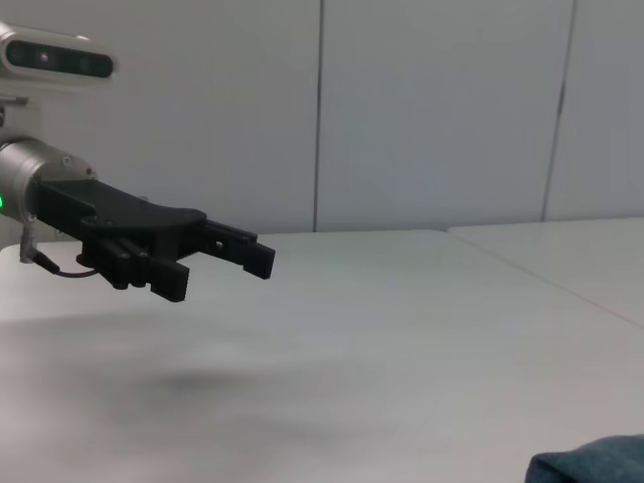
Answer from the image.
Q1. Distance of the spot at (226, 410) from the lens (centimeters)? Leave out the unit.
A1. 40.9

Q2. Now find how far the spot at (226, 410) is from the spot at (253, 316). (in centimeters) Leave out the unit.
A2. 16.1

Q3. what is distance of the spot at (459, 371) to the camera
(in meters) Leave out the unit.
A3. 0.472

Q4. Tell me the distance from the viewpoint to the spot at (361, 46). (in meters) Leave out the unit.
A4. 0.785

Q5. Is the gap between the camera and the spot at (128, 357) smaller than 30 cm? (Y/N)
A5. N

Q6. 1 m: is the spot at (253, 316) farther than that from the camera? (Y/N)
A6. N

